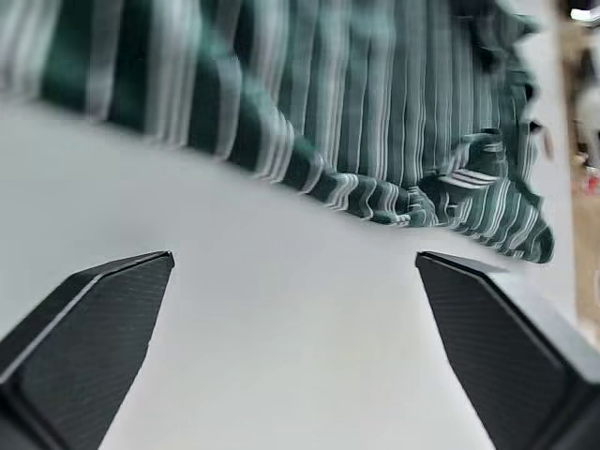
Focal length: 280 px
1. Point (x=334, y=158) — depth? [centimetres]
roughly 17.8cm
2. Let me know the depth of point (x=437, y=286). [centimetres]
roughly 8.8cm
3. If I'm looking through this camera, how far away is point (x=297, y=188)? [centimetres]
roughly 16.7cm
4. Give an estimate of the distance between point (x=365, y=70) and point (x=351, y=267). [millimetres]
roughly 135mm
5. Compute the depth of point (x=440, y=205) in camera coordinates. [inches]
roughly 9.2in
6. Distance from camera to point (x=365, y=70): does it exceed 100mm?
yes
